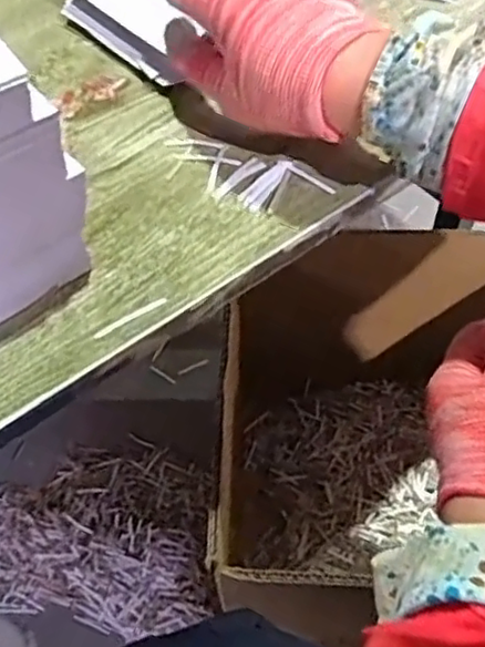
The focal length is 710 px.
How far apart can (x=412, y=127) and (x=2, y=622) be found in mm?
661

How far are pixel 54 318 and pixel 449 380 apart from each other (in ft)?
0.684

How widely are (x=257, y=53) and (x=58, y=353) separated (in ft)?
0.580

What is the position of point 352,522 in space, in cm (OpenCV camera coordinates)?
(10.3, 18.6, 67.3)

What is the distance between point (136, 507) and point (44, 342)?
1.585 feet

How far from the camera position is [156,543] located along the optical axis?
0.754 m

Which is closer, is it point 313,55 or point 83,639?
point 313,55

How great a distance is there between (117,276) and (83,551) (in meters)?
0.487

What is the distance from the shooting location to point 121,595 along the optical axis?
2.407 ft

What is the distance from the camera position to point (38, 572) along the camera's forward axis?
29.91 inches

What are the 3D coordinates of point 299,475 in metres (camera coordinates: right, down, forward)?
(0.059, 0.157, 0.740)

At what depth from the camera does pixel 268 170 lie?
403 mm

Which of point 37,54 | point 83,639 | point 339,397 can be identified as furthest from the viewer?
point 339,397

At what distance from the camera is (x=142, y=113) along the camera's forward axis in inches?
17.30

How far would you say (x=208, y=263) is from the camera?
36.8cm

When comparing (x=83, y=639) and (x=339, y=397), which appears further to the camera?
(x=339, y=397)

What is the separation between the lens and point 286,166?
400mm

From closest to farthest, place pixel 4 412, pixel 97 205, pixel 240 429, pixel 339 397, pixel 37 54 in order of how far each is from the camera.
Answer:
pixel 4 412 → pixel 97 205 → pixel 37 54 → pixel 339 397 → pixel 240 429

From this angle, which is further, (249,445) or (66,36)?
(249,445)

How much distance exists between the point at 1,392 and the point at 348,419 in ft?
1.631

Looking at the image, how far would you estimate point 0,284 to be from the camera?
1.103ft

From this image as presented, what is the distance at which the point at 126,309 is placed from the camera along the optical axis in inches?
13.97

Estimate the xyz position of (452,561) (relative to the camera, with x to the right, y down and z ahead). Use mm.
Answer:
(91, 103, 313)
